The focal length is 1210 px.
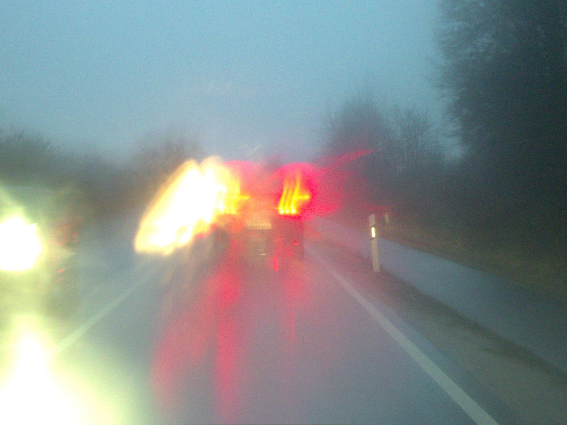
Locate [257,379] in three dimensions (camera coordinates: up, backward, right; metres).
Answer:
(-2.94, -21.51, -0.47)

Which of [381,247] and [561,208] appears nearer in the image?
[381,247]

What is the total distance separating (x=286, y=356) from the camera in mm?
21501

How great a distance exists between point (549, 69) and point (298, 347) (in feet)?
55.3

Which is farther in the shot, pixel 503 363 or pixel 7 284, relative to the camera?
pixel 7 284

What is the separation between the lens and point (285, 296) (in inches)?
856

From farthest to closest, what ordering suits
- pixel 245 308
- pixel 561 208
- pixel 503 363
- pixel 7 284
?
pixel 561 208
pixel 245 308
pixel 7 284
pixel 503 363

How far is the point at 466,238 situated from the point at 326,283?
2158 cm

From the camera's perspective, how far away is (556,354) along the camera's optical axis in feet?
40.8

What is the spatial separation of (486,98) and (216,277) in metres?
14.9

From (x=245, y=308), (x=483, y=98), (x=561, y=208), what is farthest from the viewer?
(x=561, y=208)

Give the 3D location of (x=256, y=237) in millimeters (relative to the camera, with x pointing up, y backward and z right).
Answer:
(-438, -21647, -482)

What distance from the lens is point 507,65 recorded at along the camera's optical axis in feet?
107

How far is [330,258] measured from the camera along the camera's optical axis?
71.2 feet

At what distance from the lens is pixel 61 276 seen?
15.8m

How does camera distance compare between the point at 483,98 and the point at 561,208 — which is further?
the point at 561,208

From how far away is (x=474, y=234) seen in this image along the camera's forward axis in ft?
140

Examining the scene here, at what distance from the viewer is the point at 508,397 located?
9.46 meters

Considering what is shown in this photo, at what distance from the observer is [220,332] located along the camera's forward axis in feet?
70.8

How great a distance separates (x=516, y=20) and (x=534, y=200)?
27.6 meters

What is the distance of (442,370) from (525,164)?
41030mm

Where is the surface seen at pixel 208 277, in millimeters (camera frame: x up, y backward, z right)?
(-1147, -21563, -1332)

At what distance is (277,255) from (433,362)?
11489mm
